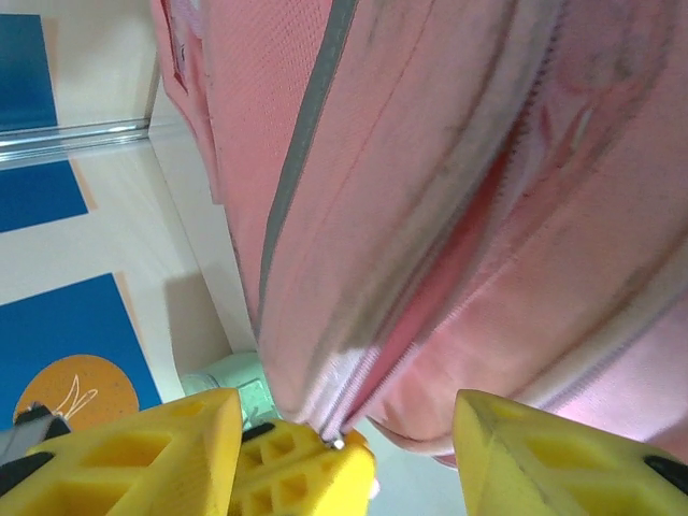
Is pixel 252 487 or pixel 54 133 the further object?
pixel 54 133

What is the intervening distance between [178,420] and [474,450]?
0.181 ft

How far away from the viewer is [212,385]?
545mm

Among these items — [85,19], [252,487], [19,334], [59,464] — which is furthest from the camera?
[19,334]

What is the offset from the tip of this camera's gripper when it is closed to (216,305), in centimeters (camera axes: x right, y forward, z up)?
(-21.4, 62.7, -5.1)

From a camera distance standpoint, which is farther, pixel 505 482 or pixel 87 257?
pixel 87 257

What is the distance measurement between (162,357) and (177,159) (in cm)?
33.2

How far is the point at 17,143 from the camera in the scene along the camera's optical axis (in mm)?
658

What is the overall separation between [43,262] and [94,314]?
11.1cm

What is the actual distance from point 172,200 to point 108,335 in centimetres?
25.5

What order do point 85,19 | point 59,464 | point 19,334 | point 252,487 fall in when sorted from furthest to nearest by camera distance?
point 19,334, point 85,19, point 252,487, point 59,464

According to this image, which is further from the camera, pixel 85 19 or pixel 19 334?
pixel 19 334

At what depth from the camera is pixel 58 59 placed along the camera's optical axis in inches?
21.35

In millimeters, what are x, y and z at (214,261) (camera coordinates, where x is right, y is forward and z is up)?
(-196, 655, -8)

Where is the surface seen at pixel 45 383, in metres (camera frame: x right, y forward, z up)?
(-0.442, 0.625, -0.190)

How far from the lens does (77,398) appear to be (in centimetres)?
64.0

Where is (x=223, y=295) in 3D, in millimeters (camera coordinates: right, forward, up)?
(-186, 668, -62)

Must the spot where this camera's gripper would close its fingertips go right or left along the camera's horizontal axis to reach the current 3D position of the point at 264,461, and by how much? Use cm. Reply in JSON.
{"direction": "left", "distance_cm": 3.0}

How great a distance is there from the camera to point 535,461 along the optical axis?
62mm

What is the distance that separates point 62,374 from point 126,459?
701 mm

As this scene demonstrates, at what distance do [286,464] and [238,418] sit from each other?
0.250ft

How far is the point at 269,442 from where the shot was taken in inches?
6.55

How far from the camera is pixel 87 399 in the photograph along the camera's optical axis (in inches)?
25.44

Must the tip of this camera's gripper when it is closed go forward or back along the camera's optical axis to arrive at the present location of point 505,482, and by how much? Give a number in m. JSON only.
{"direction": "back", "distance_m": 0.028}

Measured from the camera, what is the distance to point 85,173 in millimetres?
719

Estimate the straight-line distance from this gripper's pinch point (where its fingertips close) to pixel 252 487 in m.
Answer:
0.08

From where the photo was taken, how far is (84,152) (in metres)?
0.72
